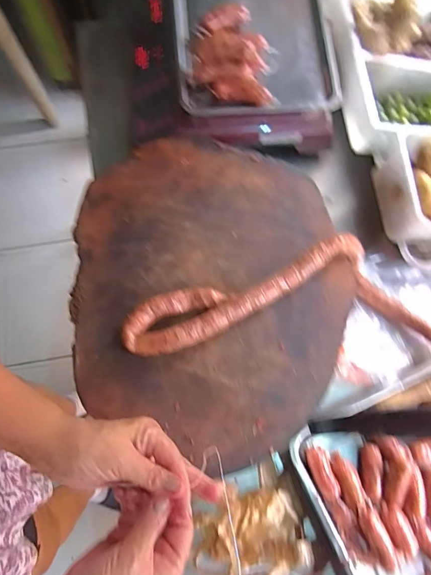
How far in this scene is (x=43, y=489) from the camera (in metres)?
0.505

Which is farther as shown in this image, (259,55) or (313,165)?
(313,165)

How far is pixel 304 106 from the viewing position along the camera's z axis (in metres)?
0.613

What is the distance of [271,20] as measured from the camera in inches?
30.01

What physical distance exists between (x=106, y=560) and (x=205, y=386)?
0.233 meters

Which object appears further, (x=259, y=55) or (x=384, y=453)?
(x=259, y=55)

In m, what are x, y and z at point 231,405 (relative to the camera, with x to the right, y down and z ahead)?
(0.020, 0.151, 0.485)

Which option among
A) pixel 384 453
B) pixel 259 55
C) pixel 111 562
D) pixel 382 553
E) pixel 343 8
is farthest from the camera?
pixel 343 8

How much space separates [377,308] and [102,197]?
0.443 meters

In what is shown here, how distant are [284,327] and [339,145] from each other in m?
0.352

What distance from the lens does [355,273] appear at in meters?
0.613

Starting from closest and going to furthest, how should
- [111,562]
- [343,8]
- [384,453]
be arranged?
[111,562] < [384,453] < [343,8]

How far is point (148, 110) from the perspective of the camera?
2.100 ft

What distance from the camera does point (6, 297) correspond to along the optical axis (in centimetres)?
125.4

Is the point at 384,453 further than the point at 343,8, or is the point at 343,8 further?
the point at 343,8

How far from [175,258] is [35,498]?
14.22 inches

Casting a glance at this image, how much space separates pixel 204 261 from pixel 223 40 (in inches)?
12.51

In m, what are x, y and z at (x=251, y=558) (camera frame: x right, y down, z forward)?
(0.048, 0.366, 0.500)

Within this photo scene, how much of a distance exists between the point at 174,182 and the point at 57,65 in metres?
1.226

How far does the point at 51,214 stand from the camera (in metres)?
1.425

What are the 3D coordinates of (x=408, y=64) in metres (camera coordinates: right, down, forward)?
(0.299, -0.342, 0.642)

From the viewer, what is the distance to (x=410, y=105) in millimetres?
678

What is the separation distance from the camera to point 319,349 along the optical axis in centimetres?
50.9
